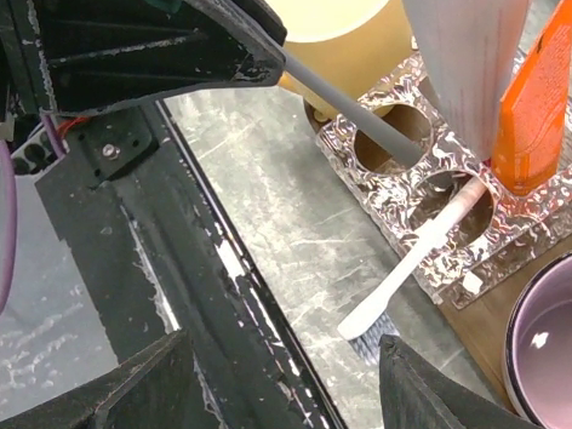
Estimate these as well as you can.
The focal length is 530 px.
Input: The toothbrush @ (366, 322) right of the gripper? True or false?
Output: true
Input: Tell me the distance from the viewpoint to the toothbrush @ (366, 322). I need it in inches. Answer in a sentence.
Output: The camera is separated from the toothbrush @ (366, 322) by 6.6 inches.
